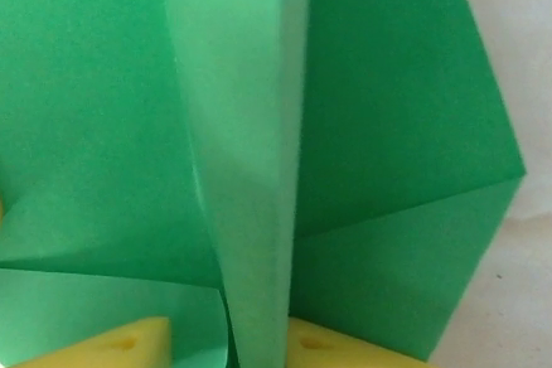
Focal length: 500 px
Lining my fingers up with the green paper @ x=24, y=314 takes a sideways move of 4.5 centimetres to the left.
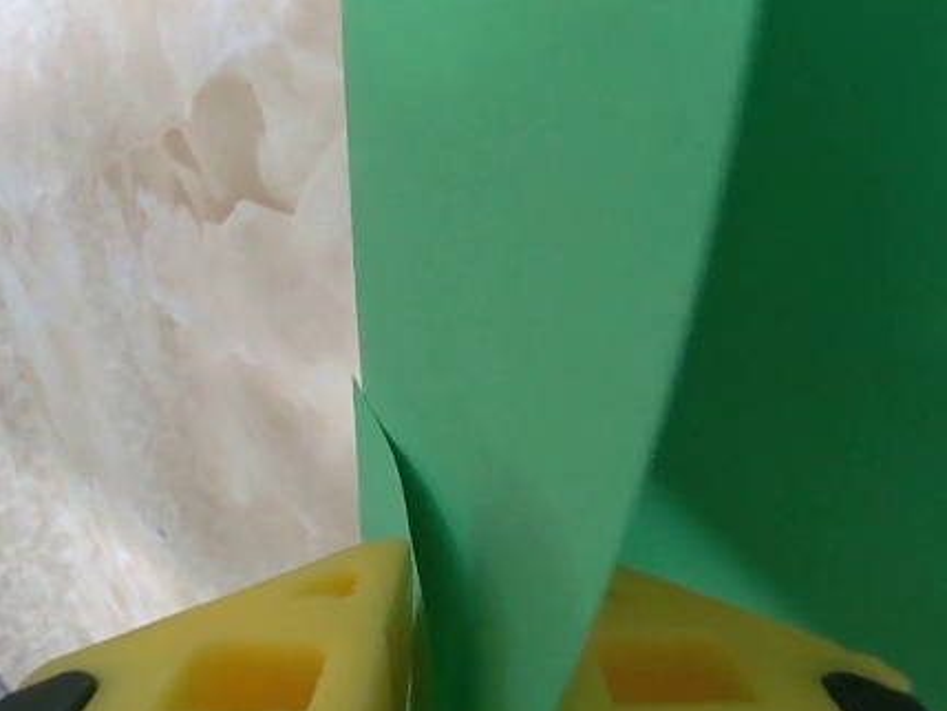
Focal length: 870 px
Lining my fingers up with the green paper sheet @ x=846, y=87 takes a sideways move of 3.5 centimetres to the right.
